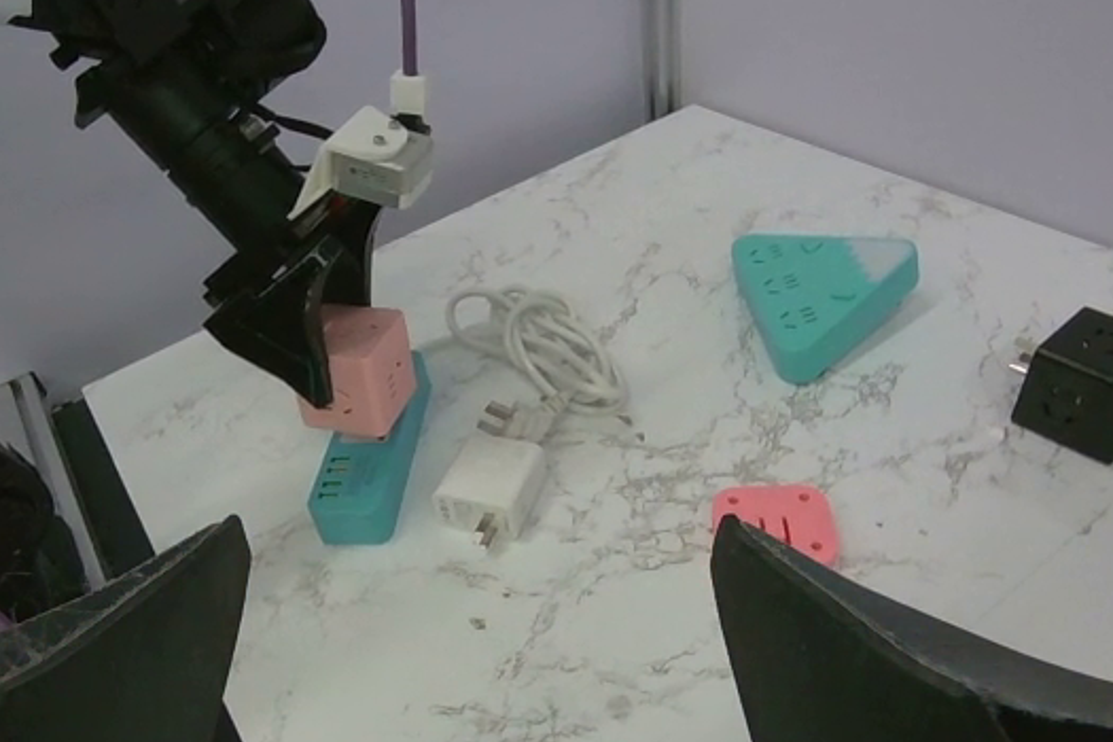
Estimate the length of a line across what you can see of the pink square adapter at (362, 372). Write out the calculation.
Actual size ≈ 8.0 cm
Endpoints: (347, 435), (378, 310)
Apparent size = √((378 - 347)² + (435 - 310)²) = 129 px
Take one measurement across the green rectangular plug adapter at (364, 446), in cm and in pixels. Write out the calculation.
Actual size ≈ 5.3 cm
Endpoints: (333, 438), (411, 458)
Apparent size = √((411 - 333)² + (458 - 438)²) = 81 px
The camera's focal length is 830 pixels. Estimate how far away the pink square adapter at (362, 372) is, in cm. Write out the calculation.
Depth = focal length · actual size / apparent size = 830 · 8.0 / 129 = 51.5 cm
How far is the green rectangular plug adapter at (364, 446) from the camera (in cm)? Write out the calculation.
Depth = focal length · actual size / apparent size = 830 · 5.3 / 81 = 54.3 cm
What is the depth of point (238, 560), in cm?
14.7
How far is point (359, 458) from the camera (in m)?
0.536
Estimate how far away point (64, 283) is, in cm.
71.3
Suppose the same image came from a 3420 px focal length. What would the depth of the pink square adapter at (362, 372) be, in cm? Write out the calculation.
Depth = focal length · actual size / apparent size = 3420 · 8.0 / 129 = 212.1 cm
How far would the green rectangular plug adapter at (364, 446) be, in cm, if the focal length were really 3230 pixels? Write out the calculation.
Depth = focal length · actual size / apparent size = 3230 · 5.3 / 81 = 211.3 cm
